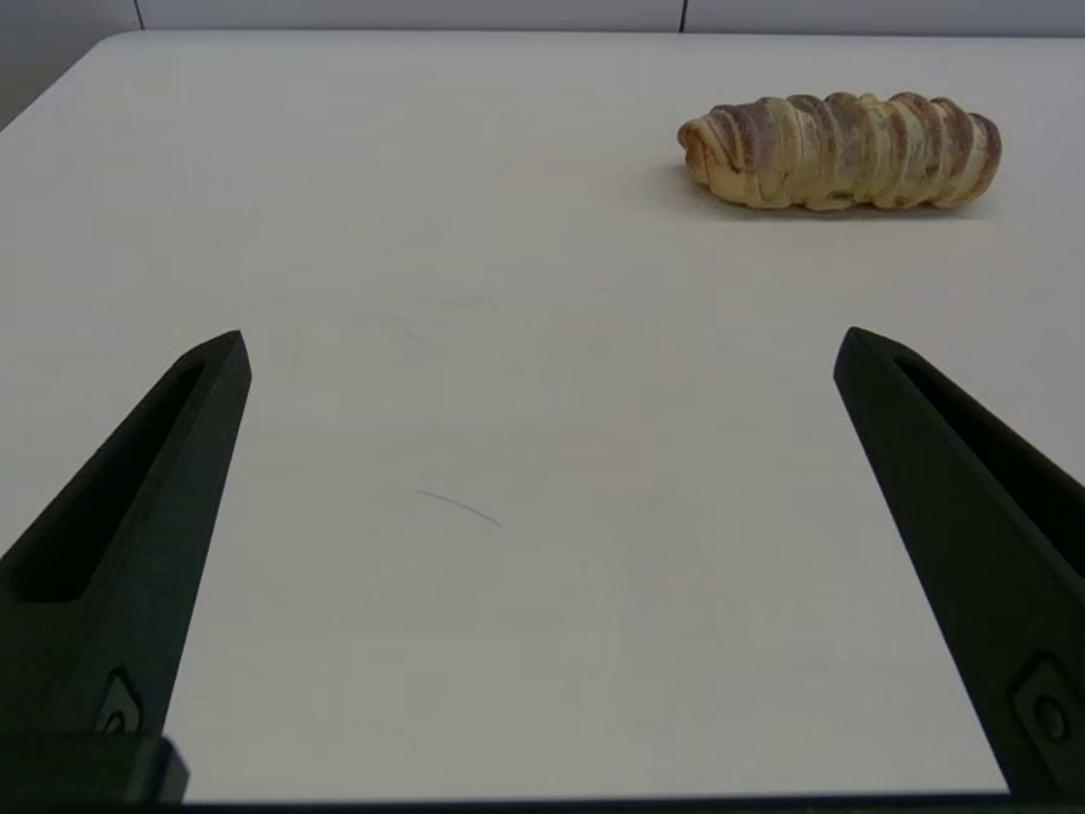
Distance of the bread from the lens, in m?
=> It's roughly 0.367 m from the lens.
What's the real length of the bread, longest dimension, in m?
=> I'd guess 0.148 m.
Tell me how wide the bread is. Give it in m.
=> Around 0.056 m, I'd say.
